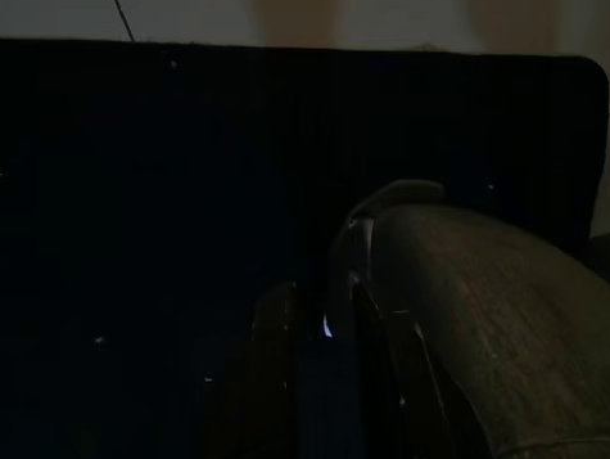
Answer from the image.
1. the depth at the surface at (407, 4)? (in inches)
Approx. 20.9 in.
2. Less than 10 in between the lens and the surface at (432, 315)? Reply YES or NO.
YES.
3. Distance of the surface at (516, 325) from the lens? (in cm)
Approx. 11.6 cm.
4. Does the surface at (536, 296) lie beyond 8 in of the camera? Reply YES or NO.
NO.
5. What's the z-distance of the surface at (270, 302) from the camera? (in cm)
Approx. 9.9 cm.
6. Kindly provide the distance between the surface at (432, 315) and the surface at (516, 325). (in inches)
Approx. 0.9 in.
